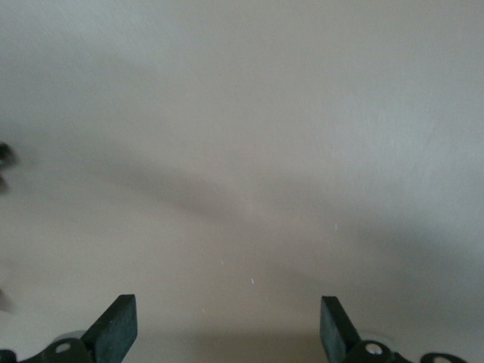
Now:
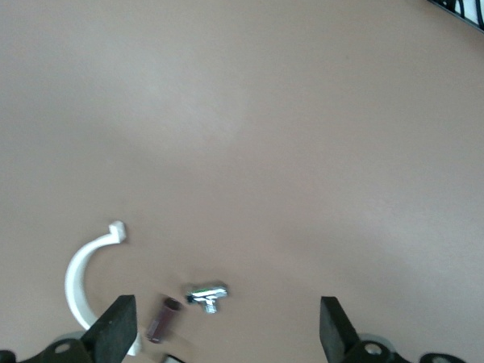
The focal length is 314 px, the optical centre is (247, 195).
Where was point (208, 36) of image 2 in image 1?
out of view
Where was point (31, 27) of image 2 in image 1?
out of view
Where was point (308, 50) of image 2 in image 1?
out of view
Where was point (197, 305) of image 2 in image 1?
out of view
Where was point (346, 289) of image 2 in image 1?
[207, 122]
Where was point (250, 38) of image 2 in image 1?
out of view
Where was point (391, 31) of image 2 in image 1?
out of view
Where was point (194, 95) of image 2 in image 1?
out of view
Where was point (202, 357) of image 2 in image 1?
[5, 271]
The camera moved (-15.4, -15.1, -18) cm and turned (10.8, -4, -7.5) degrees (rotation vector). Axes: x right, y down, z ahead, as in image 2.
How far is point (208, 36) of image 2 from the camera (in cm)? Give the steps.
In image 1: out of view, so can't triangulate
Depth ≈ 44.2 cm
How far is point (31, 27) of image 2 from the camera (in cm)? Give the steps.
In image 1: out of view, so can't triangulate
Depth ≈ 46.0 cm
